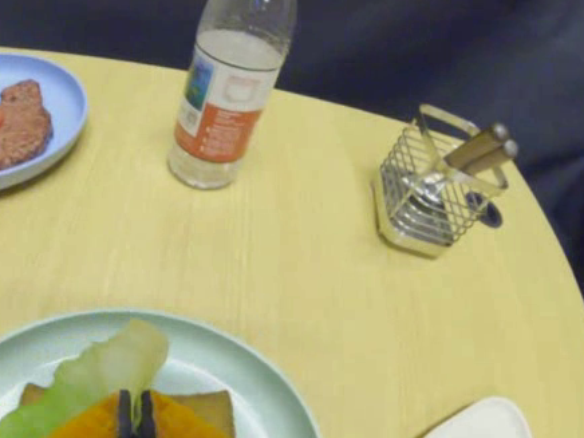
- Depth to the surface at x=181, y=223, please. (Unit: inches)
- 12.5 inches
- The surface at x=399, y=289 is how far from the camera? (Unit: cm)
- 35.5 centimetres
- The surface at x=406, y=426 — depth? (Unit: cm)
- 26.4 centimetres
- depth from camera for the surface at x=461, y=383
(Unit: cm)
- 30.9 centimetres
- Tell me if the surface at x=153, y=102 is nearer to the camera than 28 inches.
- yes
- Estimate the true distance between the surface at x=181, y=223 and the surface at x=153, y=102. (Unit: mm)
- 182 millimetres
